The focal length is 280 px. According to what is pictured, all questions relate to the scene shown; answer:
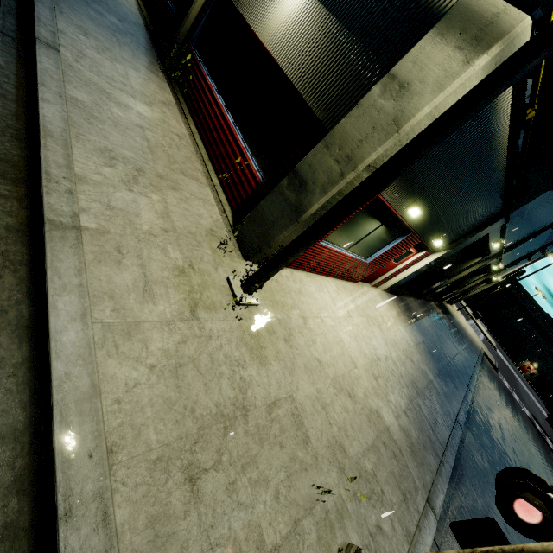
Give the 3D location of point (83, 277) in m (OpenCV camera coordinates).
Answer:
(-1.98, 0.01, 2.83)

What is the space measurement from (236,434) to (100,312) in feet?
6.39

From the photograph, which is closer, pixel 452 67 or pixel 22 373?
pixel 22 373

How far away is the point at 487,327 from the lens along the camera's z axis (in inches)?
2638

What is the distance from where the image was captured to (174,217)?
4.50 meters

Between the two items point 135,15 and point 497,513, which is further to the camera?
point 135,15

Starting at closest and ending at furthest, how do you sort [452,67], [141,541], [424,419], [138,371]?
[141,541] < [138,371] < [452,67] < [424,419]

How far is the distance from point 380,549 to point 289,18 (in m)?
9.32

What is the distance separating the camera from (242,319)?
4.08m

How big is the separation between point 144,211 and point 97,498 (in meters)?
3.36

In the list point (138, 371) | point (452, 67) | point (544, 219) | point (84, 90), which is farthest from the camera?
point (544, 219)

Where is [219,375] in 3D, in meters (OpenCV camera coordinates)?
(-0.69, 1.21, 3.38)

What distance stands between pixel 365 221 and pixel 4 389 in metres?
6.41

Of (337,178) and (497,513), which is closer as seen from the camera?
(337,178)

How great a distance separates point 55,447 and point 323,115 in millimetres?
5669

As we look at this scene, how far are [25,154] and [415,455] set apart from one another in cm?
824

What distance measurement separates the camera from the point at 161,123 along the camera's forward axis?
599 centimetres

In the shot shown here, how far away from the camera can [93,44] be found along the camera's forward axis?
5.85 m

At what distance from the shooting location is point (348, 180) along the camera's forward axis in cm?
436

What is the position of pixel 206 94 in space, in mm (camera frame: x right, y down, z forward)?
(-1857, -4857, 7383)

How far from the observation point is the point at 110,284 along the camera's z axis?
3023 millimetres

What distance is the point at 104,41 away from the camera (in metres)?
6.29

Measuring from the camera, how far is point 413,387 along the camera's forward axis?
7863mm
